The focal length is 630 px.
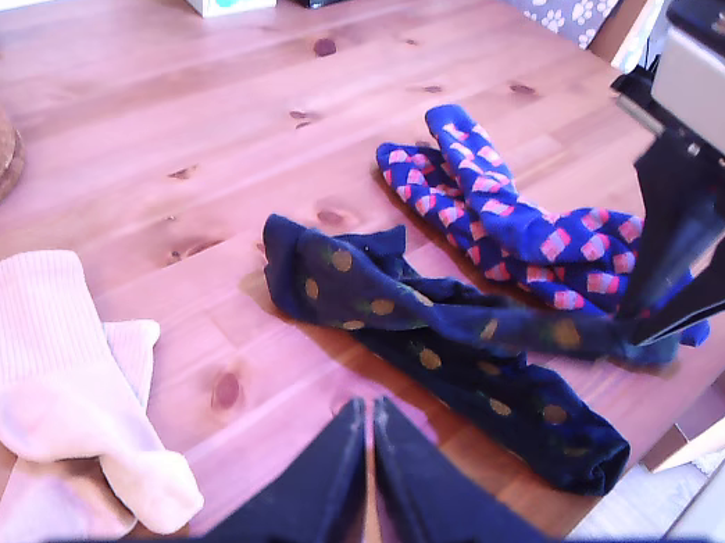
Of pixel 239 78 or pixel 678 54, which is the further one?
pixel 239 78

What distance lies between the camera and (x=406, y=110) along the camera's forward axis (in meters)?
0.67

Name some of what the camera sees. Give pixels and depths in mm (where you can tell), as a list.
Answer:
- dark navy spotted sock (450, 304)
- wooden table (229, 122): 607 mm

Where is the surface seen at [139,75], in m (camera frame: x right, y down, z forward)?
(-0.225, -0.197, 0.635)

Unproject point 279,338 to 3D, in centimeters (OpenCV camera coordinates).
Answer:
(-5.9, 4.8, 44.6)

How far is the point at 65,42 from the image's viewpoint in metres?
0.66

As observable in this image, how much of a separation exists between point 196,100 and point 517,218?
0.34 metres

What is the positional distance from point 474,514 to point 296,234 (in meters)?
0.34

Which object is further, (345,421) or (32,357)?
(32,357)

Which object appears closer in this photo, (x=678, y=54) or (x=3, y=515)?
(x=678, y=54)

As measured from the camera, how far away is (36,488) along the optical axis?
333 mm

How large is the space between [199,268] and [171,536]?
201mm

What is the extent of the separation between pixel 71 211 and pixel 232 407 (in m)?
0.22

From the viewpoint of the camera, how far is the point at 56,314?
40.4 centimetres

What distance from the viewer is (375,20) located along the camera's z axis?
79.1cm

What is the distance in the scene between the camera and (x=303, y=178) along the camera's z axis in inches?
22.34

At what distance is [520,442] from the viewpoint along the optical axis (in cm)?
40.8

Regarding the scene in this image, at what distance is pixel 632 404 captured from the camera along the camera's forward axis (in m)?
0.46
